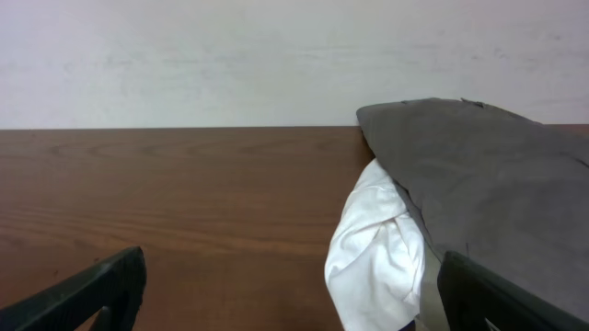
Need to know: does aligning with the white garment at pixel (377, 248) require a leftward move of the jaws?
no

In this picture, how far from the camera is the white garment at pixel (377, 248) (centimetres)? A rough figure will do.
about 30 cm

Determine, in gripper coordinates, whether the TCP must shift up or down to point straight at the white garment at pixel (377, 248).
down

